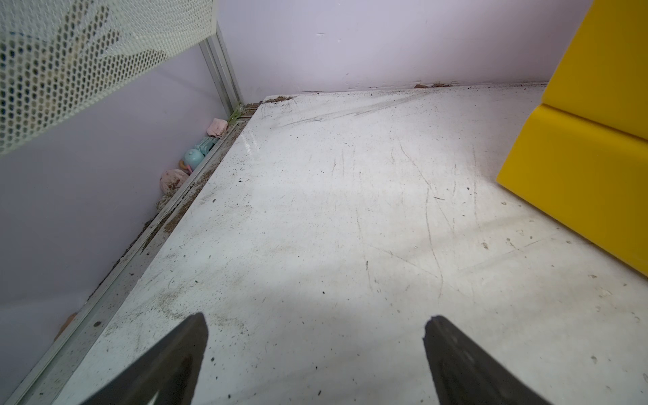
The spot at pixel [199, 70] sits three hundred ninety-three millimetres from the camera.
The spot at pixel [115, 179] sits two hundred seventy-four millimetres from the camera.
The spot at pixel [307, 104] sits three hundred ninety-one millimetres from the camera.
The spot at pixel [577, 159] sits one hundred fifty-six millimetres from the camera.
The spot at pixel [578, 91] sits one hundred forty-three millimetres from the camera.
